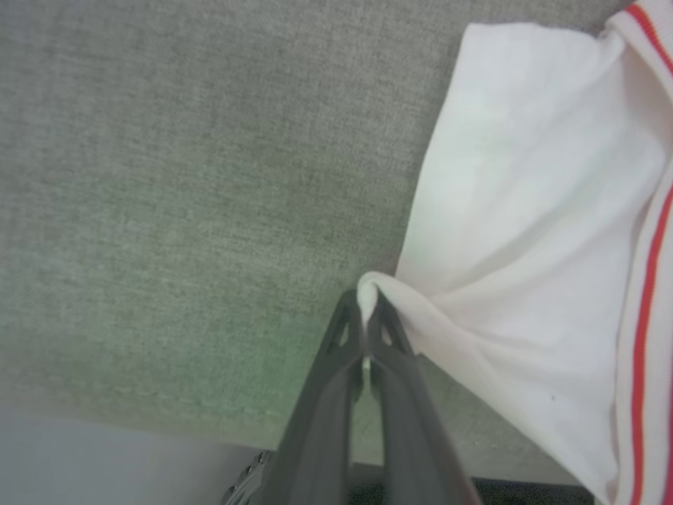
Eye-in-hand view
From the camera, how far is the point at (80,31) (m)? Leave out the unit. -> 0.088
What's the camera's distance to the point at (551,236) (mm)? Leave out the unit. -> 91
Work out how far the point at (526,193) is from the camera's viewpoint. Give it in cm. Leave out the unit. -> 8.9
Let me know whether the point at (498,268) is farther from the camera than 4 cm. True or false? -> True.
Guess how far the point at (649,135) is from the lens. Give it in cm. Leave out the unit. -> 8.7
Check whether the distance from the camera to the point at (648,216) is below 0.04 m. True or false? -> False.
